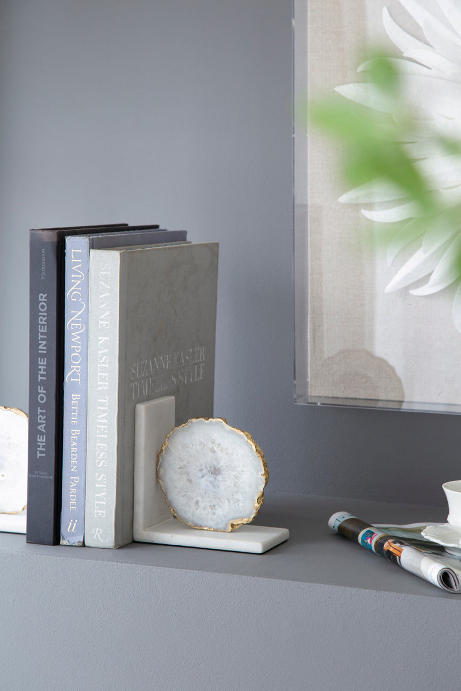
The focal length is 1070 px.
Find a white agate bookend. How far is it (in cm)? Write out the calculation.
Position in the image: (201, 480)
Edges: (135, 414), (262, 552)
Size in pixels = sqrt((262 - 135)^2 + (552 - 414)^2) = 188 px
Real size: about 19.3 cm
Depth = focal length * real size / size in pixels = 1070 * 19.3 / 188 = 109.8 cm
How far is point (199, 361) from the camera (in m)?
1.222
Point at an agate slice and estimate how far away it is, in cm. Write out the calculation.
Position in the image: (212, 474)
Edges: (177, 427), (246, 522)
Size in pixels = sqrt((246 - 177)^2 + (522 - 427)^2) = 117 px
Real size: about 12.1 cm
Depth = focal length * real size / size in pixels = 1070 * 12.1 / 117 = 110.7 cm
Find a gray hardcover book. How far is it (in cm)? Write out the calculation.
Position in the image: (80, 367)
Edges: (61, 541), (105, 234)
Size in pixels = sqrt((105 - 61)^2 + (541 - 234)^2) = 310 px
Real size: about 31.5 cm
Depth = focal length * real size / size in pixels = 1070 * 31.5 / 310 = 108.7 cm
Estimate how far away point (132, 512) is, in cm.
111.4
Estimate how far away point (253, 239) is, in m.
1.303
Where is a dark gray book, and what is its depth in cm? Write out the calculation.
Position in the image: (48, 378)
Edges: (40, 543), (54, 228)
Size in pixels = sqrt((54 - 40)^2 + (543 - 228)^2) = 315 px
Real size: about 32.2 cm
Depth = focal length * real size / size in pixels = 1070 * 32.2 / 315 = 109.4 cm
